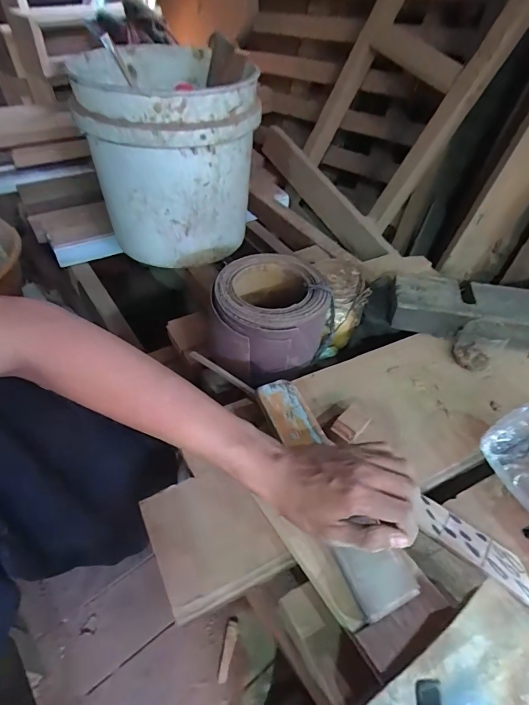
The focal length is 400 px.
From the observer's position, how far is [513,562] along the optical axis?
38.2cm

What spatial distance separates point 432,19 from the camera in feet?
3.356

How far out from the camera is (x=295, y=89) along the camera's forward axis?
54.20 inches

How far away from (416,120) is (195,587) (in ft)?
4.270

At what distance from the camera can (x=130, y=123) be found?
57.7 centimetres

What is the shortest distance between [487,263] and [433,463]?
657 mm

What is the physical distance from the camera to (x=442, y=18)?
102.4 cm

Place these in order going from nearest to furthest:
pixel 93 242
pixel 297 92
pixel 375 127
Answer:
pixel 93 242
pixel 375 127
pixel 297 92

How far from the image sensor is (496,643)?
29.3cm

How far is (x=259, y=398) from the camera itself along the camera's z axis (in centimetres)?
47.6

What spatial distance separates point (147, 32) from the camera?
112.2 cm

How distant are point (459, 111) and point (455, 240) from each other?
0.863 ft

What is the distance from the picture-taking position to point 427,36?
1057 millimetres

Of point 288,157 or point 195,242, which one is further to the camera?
point 288,157

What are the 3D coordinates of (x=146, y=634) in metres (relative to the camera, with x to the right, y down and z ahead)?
(-0.266, 0.633, 0.904)

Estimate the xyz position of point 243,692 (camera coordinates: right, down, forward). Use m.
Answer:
(-0.044, 0.710, 0.838)

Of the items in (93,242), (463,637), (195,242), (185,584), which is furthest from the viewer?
(93,242)

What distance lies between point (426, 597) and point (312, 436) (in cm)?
17.2

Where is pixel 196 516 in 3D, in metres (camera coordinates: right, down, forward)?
(-0.069, 0.166, 0.407)

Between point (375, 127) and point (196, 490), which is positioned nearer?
point (196, 490)

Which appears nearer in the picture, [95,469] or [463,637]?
[463,637]

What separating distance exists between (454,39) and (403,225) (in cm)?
50.5

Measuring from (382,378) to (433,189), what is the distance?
78.3cm
